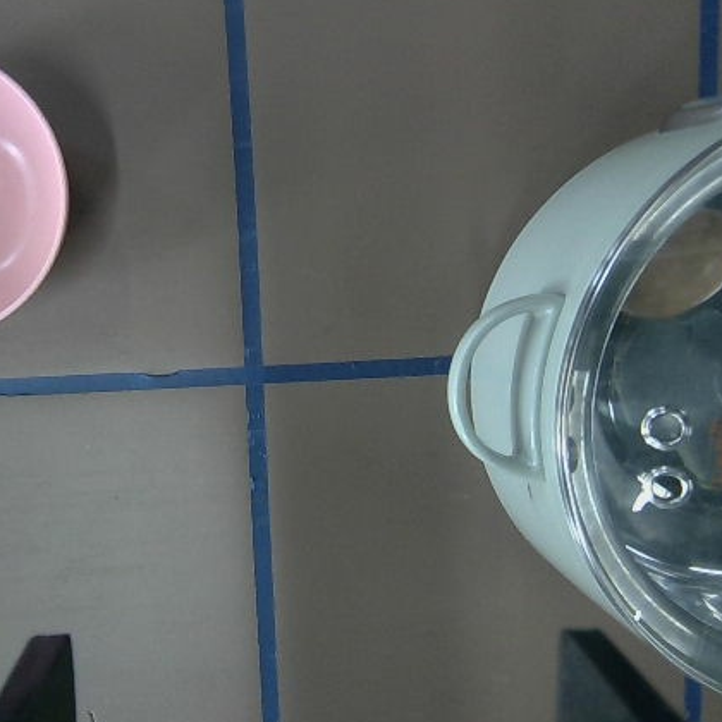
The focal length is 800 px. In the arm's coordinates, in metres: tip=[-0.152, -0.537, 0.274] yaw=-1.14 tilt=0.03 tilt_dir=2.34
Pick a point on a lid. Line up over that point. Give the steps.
Lid: at (678, 384)
Spot straight below the gripper: (283, 414)
Offset right in the picture ≈ 0.191 m
Offset up in the picture ≈ 0.021 m
Picture right, in the arm's axes = (cos(yaw), sin(yaw)) = (cos(-1.14), sin(-1.14)) = (0.418, -0.909)
Picture up, in the arm's axes = (-sin(yaw), cos(yaw)) = (0.909, 0.418)
Move = offset right * picture right + offset up * picture up = 0.191 * (0.418, -0.909) + 0.021 * (0.909, 0.418) = (0.099, -0.165) m
New position = tip + move = (-0.152, -0.537) + (0.099, -0.165) = (-0.053, -0.702) m
Distance to move = sqrt(0.099^2 + (-0.165)^2) = 0.192 m
Lined up to begin with (within 0.02 m)? 0.192 >= 0.02, so no
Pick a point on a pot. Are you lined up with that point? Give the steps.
Pot: at (619, 389)
Spot straight below the gripper: (283, 414)
Offset right in the picture ≈ 0.164 m
Offset up in the picture ≈ 0.018 m
Picture right, in the arm's axes = (cos(yaw), sin(yaw)) = (cos(-1.14), sin(-1.14)) = (0.418, -0.909)
Picture up, in the arm's axes = (-sin(yaw), cos(yaw)) = (0.909, 0.418)
Move = offset right * picture right + offset up * picture up = 0.164 * (0.418, -0.909) + 0.018 * (0.909, 0.418) = (0.085, -0.142) m
New position = tip + move = (-0.152, -0.537) + (0.085, -0.142) = (-0.067, -0.679) m
Distance to move = sqrt(0.085^2 + (-0.142)^2) = 0.165 m
Lined up (within 0.02 m)? 0.165 >= 0.02, so no
